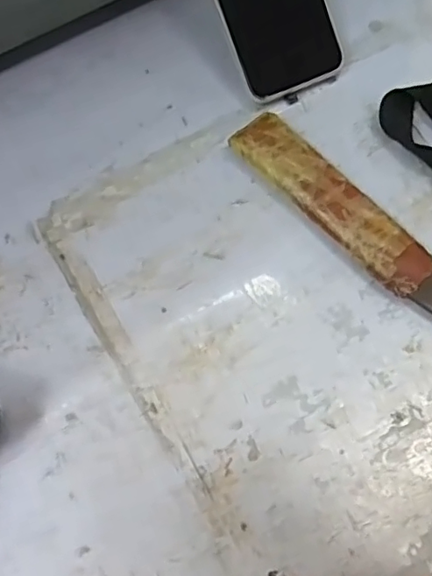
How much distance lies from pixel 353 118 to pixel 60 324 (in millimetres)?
244

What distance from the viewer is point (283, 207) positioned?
37.8cm

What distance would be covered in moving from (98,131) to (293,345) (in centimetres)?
20.8

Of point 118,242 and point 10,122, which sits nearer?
point 118,242

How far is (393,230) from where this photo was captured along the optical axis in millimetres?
350

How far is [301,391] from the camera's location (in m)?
0.335

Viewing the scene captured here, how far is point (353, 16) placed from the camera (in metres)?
0.437

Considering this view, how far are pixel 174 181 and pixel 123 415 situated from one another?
0.527ft

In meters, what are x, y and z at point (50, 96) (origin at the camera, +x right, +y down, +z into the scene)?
(-0.121, -0.141, 0.433)

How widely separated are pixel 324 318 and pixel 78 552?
0.192 m

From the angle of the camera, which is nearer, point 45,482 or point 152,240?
point 45,482

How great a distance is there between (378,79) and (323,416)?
9.76 inches

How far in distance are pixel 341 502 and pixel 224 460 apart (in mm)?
69

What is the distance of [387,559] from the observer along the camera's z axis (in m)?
0.297

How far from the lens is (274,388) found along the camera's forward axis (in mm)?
338

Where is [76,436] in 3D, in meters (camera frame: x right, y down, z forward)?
(-0.081, 0.087, 0.342)

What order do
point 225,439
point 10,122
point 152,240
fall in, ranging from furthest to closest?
point 10,122
point 152,240
point 225,439

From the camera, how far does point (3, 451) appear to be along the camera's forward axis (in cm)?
34.1

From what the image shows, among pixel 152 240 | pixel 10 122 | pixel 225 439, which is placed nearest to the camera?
pixel 225 439

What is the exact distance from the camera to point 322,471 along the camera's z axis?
31.7 centimetres

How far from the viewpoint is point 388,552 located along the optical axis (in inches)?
11.72

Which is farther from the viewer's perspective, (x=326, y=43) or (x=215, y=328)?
(x=326, y=43)

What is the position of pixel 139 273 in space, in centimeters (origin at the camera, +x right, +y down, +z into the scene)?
(-4.8, -0.9, 37.4)
